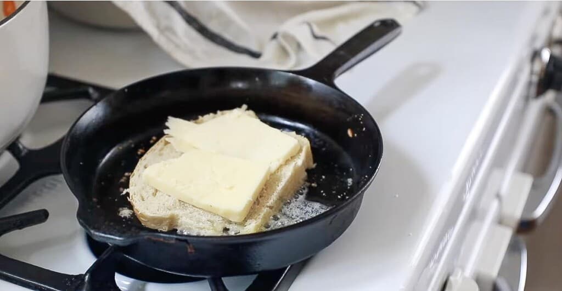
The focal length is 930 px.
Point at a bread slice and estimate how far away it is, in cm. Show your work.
Position in the image: (207, 221)
Opposite edges: (133, 204), (304, 180)
Size in the image = √((304 - 133)² + (204 - 180)²) = 173 px
Actual size ≈ 12.0 cm
Distance from the camera = focal length · actual size / size in the image = 930 · 12.0 / 173 = 64.5 cm
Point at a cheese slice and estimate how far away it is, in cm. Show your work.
Position in the image: (235, 138)
Opposite edges: (164, 130), (299, 148)
Size in the image = √((299 - 164)² + (148 - 130)²) = 136 px
Actual size ≈ 10.2 cm
Distance from the camera = focal length · actual size / size in the image = 930 · 10.2 / 136 = 69.8 cm
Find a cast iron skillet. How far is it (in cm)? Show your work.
Position in the image: (204, 95)
Opposite edges: (75, 193), (376, 123)
Size in the image = √((376 - 75)² + (193 - 123)²) = 309 px
Actual size ≈ 24.1 cm
Distance from the camera = focal length · actual size / size in the image = 930 · 24.1 / 309 = 72.5 cm
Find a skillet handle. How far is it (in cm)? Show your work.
Position in the image: (353, 51)
Opposite edges: (311, 78), (398, 23)
Size in the image = √((398 - 311)² + (78 - 23)²) = 103 px
Actual size ≈ 8.5 cm
Distance from the camera = focal length · actual size / size in the image = 930 · 8.5 / 103 = 76.7 cm
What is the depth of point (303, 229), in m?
0.587
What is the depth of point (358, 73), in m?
0.833
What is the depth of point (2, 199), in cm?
67.2
